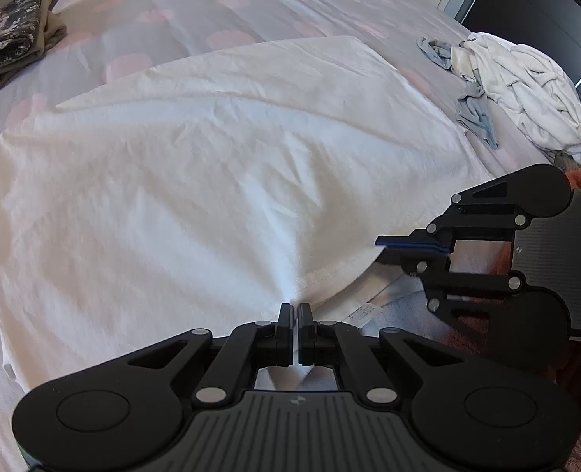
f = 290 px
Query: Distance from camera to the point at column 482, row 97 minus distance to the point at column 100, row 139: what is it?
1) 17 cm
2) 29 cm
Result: 1
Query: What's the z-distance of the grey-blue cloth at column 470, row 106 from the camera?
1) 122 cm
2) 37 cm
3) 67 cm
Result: 2
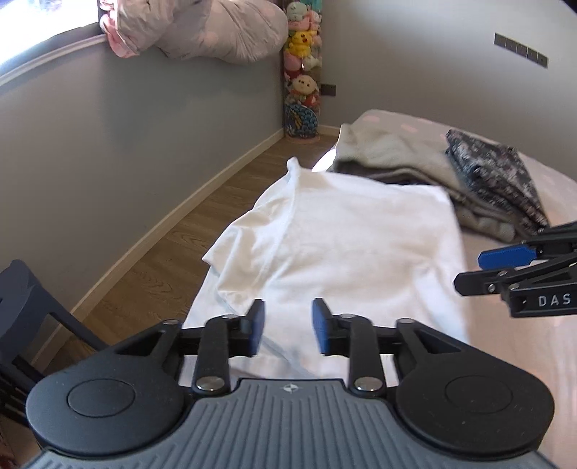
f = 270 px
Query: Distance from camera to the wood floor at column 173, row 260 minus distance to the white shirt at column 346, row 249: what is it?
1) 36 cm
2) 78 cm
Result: 2
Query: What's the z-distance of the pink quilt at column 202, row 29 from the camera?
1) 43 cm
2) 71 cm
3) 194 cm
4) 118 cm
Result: 2
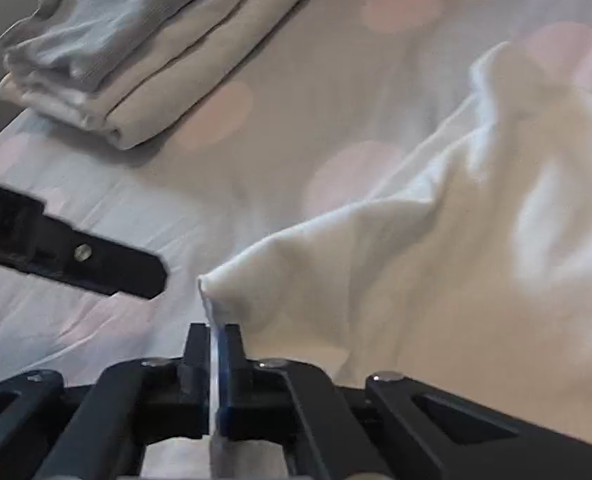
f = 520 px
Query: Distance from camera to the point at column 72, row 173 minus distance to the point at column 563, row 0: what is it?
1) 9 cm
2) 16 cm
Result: 1
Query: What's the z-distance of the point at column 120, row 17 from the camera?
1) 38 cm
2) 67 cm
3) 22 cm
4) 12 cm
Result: 1
